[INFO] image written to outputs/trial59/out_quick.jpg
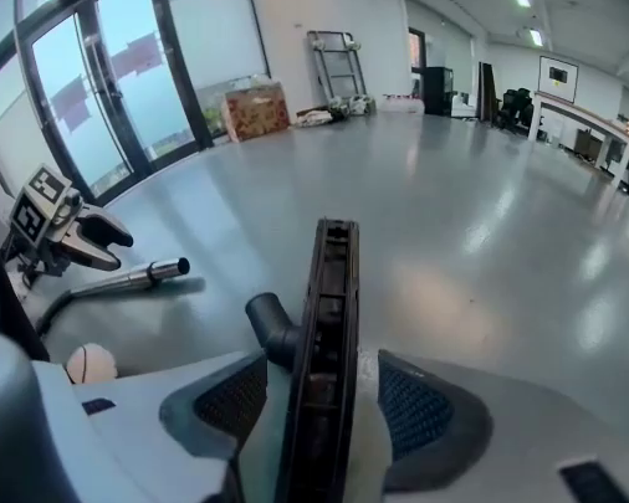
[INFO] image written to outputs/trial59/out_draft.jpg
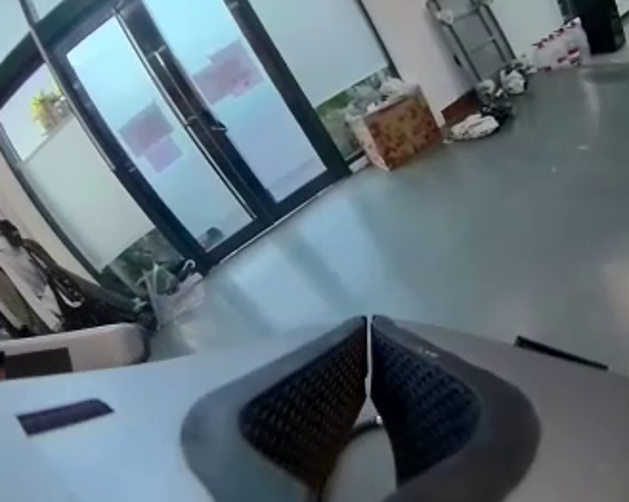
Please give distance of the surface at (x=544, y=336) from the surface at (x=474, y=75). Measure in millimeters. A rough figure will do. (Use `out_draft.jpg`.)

2298

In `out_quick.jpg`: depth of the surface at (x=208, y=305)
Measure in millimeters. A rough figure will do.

237

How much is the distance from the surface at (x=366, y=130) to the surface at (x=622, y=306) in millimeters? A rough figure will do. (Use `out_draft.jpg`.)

1905

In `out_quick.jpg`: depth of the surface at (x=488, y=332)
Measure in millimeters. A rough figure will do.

137

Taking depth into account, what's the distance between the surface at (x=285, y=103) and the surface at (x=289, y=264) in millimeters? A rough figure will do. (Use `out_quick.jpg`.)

2099

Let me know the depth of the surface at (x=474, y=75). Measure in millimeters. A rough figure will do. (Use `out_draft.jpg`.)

1941

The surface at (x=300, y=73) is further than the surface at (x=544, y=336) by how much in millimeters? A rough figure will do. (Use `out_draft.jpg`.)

1438

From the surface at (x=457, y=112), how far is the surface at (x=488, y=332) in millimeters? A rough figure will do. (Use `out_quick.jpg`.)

5819

